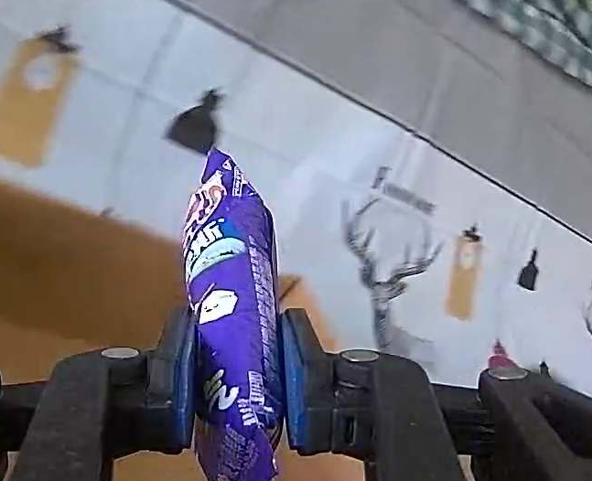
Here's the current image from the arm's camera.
The camera sees point <356, 57> at a depth of 74.4 cm.
From the lens, point <124, 286> is about 43.2 cm away.
From point <450, 120> to point <13, 415> it is 82.6 cm.
The estimated distance from point <517, 21> to point <356, 57> is 27.7 cm.
Measured from the camera, point <435, 57> is 81.0 cm away.
Comparing point <450, 120> with point <13, 415>, the nearer to the camera is point <13, 415>.
